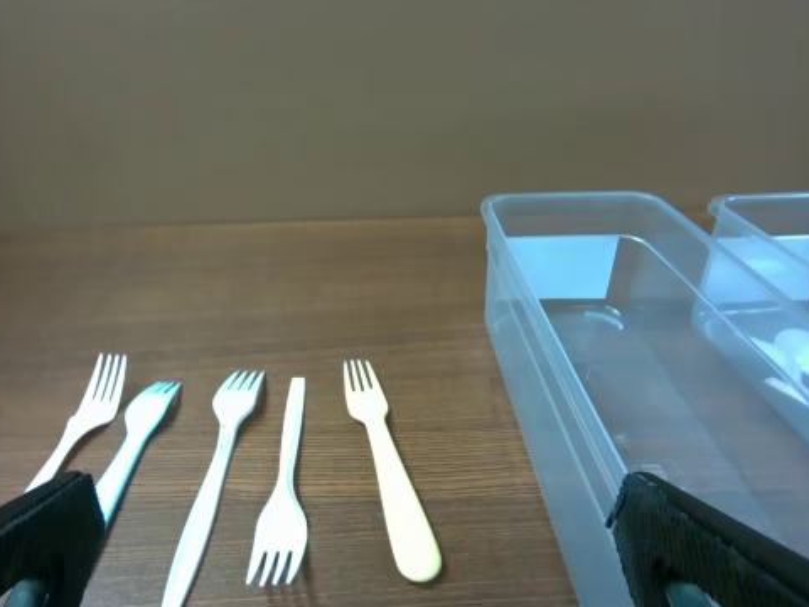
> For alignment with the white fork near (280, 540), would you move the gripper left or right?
Left
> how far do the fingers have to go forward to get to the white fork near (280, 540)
0.125 m
